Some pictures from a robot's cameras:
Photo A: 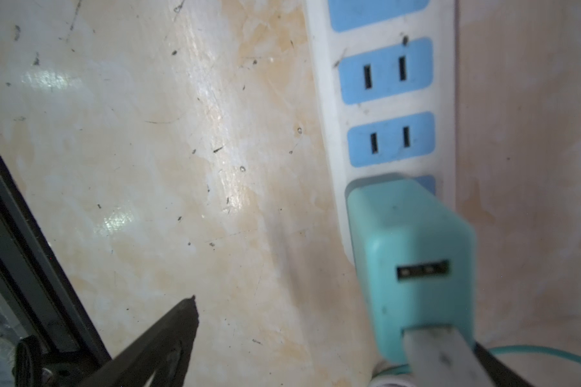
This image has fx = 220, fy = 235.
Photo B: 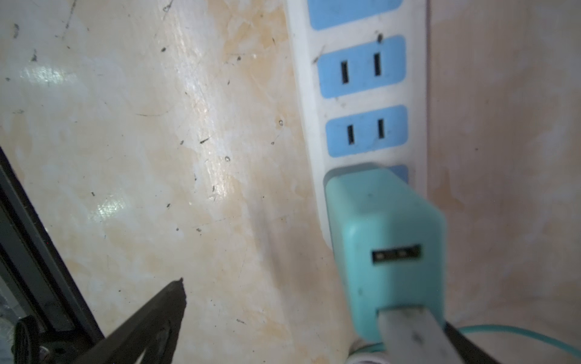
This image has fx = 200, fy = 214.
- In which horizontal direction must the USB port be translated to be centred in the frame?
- left
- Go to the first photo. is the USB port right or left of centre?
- right
